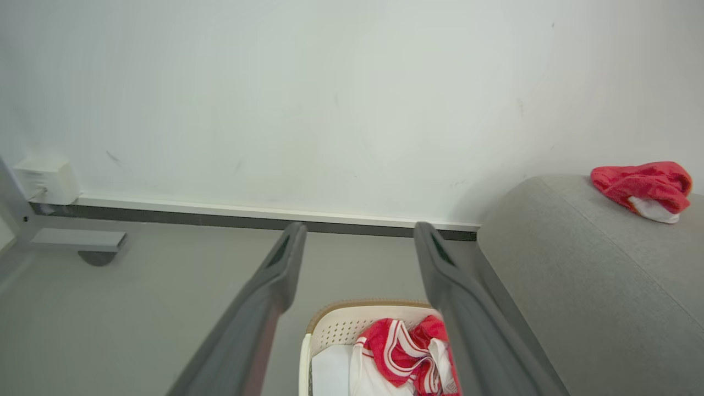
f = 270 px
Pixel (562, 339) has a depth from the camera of 18 inches.
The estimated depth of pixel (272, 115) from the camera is 22 inches.
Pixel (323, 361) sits 18 inches from the camera.
